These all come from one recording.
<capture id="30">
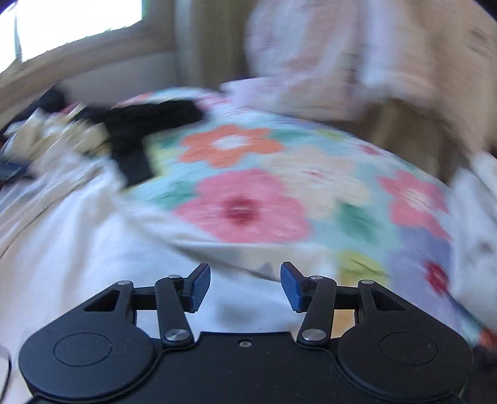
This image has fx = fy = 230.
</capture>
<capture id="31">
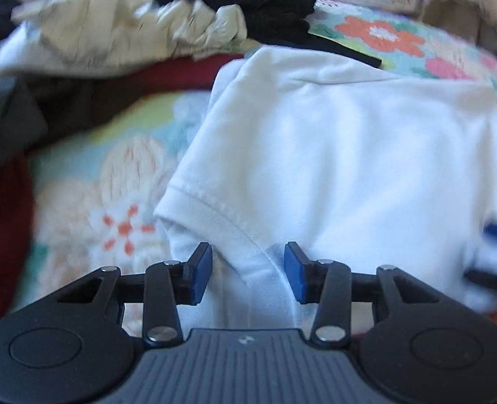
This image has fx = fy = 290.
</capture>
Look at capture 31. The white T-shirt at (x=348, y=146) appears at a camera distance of 18.4 cm.
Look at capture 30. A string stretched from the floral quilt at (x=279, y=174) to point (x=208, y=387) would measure 30.3 cm.
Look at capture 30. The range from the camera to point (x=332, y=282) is 9.0 cm.
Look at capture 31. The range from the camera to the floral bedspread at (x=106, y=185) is 20.3 cm.
